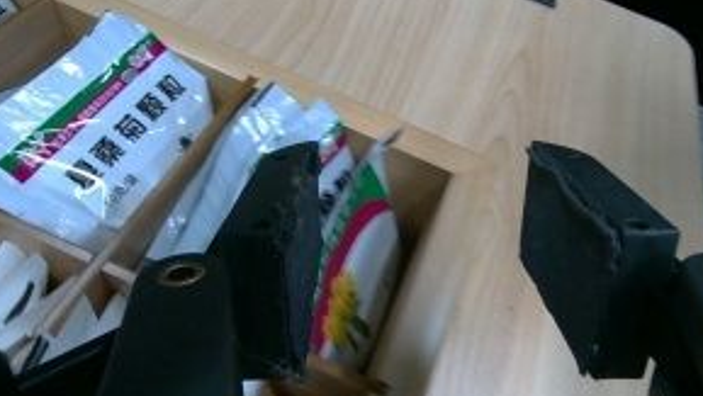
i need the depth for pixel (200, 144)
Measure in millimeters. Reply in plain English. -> 149 millimetres from the camera.
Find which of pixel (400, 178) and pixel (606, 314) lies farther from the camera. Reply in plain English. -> Pixel (400, 178) is further.
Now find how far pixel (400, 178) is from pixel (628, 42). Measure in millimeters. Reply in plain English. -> Looks like 283 millimetres.
